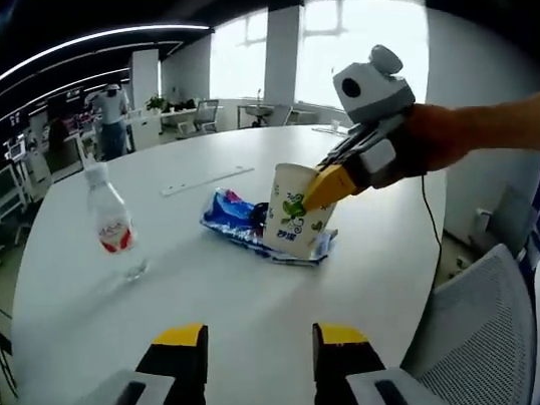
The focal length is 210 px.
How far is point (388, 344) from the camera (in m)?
0.21
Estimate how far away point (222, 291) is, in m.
0.27
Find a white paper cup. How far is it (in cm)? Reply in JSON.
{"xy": [291, 230], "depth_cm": 18.9}
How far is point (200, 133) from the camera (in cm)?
264.1
